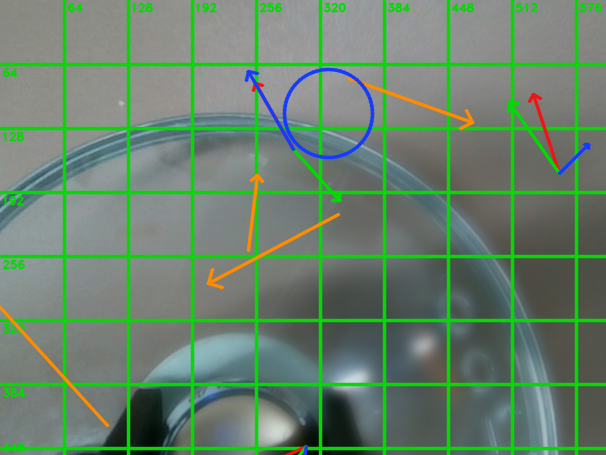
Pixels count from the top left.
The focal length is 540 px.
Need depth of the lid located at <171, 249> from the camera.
It's 10.8 inches away.
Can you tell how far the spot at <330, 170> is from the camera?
10.1 inches or so.
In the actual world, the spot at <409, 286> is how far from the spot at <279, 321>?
~2.6 inches
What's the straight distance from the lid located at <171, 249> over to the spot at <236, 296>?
Just about 1.6 inches.
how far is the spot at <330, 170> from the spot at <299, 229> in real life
I get 1.3 inches.
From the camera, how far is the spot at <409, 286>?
Its depth is about 10.3 inches.
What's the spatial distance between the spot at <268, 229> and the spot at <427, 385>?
Straight line: 4.1 inches.
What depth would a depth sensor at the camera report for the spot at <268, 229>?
Estimated at 10.6 inches.
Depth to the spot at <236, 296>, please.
That's 10.8 inches.
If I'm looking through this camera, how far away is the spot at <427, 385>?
It's roughly 9.7 inches from the lens.
